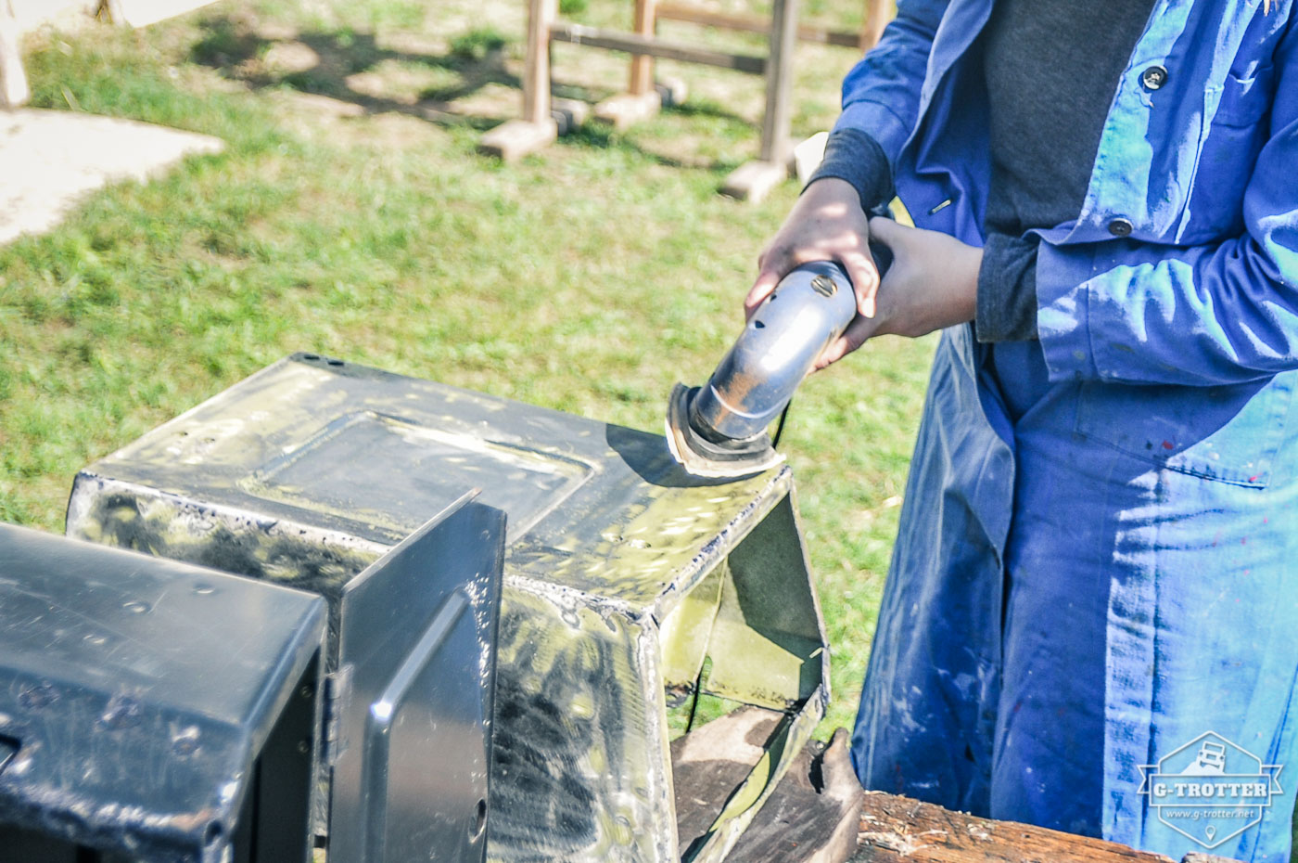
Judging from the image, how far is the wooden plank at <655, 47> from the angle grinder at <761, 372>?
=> 302 cm
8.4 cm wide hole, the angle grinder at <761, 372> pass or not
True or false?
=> true
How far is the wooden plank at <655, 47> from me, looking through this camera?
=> 436 cm
